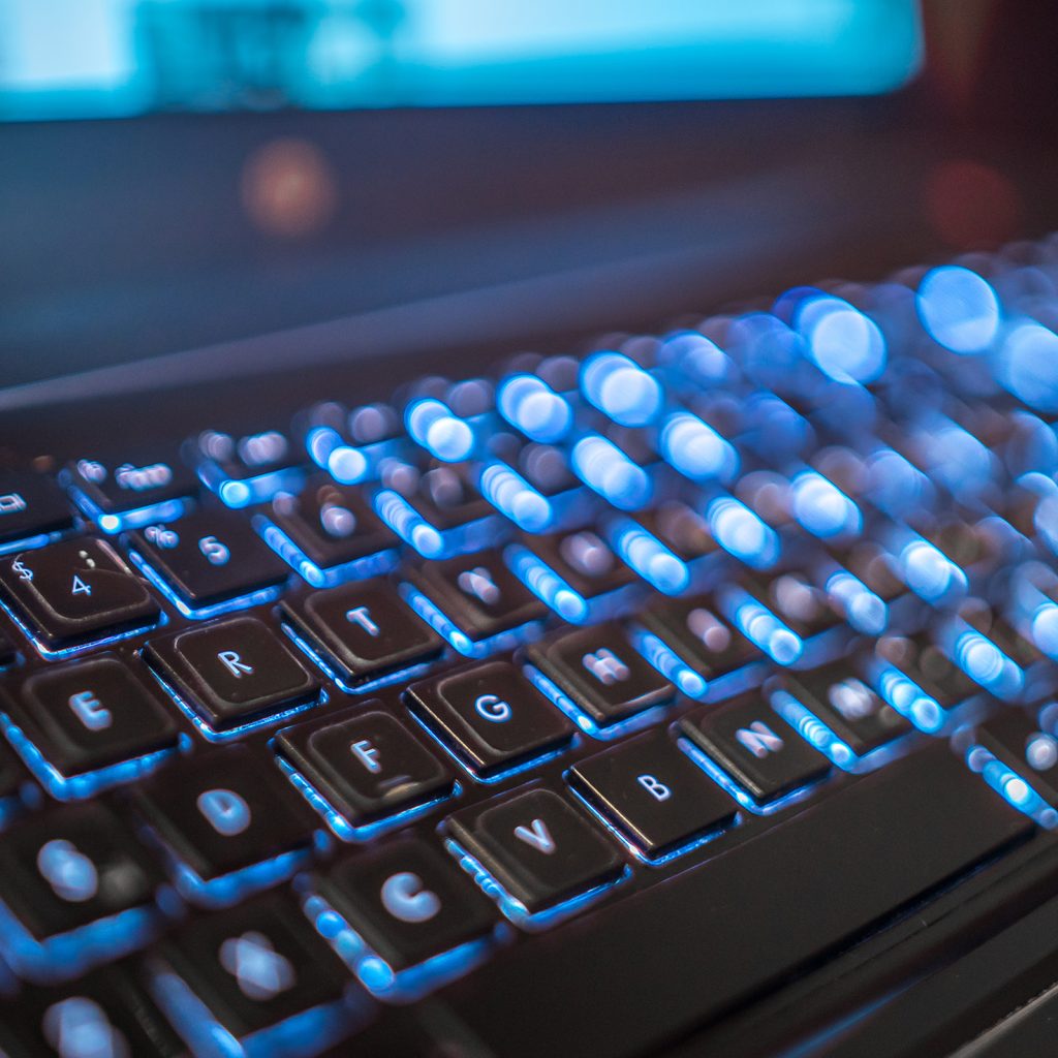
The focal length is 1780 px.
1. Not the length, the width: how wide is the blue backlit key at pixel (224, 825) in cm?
1.5
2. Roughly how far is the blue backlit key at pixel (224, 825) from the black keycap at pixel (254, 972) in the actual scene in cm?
1.5
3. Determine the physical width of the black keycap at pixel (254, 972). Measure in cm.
1.6
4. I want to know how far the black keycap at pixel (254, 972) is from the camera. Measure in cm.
14.4
